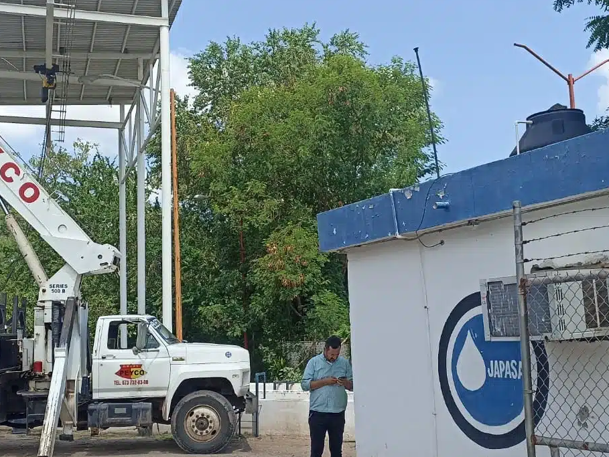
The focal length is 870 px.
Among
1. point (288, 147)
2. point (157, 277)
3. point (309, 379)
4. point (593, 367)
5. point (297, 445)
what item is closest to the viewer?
point (593, 367)

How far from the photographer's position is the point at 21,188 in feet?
46.3

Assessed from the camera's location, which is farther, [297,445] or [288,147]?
[288,147]

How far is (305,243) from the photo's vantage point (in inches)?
827

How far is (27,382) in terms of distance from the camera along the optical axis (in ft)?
46.9

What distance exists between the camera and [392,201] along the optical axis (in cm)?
796

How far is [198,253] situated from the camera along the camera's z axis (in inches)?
957

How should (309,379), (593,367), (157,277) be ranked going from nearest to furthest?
(593,367)
(309,379)
(157,277)

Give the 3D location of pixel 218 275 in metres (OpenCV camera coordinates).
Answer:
(-2.39, 1.31, 24.21)

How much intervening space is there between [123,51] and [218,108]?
32.4 ft

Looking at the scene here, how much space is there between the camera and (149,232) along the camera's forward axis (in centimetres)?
2841

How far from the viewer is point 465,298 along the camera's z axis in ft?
23.4

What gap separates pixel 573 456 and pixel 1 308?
37.4 feet

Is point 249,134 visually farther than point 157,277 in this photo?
No

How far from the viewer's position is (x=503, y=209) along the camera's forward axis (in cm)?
662

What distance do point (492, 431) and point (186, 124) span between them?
22262 mm

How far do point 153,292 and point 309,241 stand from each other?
8338mm

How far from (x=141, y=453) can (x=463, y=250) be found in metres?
8.70

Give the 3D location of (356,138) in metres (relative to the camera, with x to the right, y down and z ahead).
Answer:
(1.33, -2.28, 22.44)

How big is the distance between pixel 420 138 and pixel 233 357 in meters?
11.7

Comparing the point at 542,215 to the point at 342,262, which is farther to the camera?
the point at 342,262

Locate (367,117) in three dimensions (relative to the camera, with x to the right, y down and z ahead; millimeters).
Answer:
(1595, -2815, 22347)

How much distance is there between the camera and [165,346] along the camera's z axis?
14.1 meters
